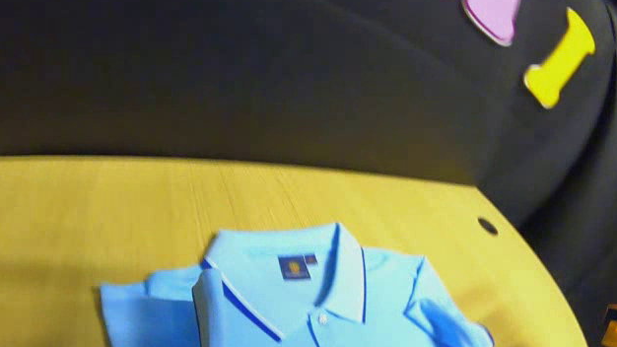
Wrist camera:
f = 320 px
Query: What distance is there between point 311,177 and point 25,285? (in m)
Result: 0.368
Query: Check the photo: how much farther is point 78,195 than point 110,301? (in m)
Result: 0.082
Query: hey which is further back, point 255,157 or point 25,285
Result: point 255,157
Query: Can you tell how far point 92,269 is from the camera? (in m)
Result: 0.201
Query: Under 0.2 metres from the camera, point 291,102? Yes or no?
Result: No
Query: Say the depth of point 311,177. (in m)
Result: 0.442
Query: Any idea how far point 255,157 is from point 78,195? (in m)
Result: 0.221
